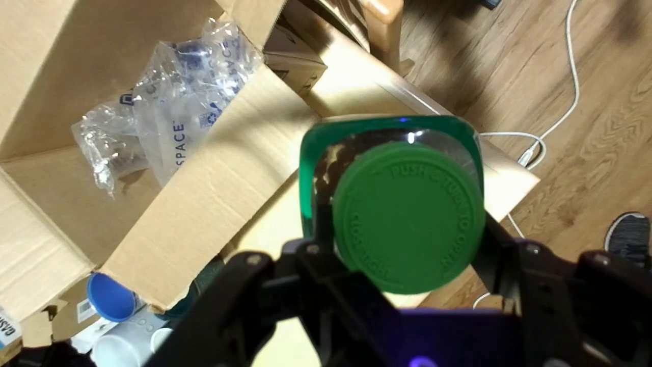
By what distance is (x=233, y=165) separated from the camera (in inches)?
12.50

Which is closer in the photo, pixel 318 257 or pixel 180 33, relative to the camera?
pixel 318 257

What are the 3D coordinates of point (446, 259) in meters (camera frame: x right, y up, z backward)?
(0.044, -0.028, -0.141)

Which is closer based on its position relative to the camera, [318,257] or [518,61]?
[318,257]

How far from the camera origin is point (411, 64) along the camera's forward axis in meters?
1.262

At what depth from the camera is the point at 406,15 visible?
123.2 cm

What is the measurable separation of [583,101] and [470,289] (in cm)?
74.8

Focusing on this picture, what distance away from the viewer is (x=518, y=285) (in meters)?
0.098

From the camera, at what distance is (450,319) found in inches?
3.70

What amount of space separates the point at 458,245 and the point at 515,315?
4.8 cm

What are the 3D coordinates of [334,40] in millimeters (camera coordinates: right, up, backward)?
(9, 202, -524)

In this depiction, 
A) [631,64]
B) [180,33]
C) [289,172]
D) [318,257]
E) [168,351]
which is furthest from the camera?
[631,64]

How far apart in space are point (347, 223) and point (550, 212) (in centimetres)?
137.1

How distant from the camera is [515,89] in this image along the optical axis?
1.209 metres

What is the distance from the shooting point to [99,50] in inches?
15.86

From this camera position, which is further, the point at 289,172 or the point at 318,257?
the point at 289,172

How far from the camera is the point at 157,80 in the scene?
1.623 feet

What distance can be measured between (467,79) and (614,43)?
1.377 ft

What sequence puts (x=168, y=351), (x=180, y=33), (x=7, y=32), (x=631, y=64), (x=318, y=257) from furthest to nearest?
(x=631, y=64)
(x=180, y=33)
(x=7, y=32)
(x=318, y=257)
(x=168, y=351)

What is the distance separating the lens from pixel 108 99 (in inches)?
18.63

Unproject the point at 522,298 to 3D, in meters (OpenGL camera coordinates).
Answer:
(0.048, -0.028, -0.092)

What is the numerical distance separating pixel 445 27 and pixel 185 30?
0.965 m

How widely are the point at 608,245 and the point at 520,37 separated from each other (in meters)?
0.746
